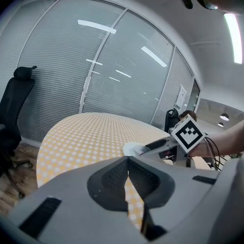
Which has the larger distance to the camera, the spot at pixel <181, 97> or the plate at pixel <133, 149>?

The spot at pixel <181, 97>.

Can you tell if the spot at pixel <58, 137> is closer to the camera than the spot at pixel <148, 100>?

Yes.

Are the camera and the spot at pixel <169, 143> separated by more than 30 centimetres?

No.

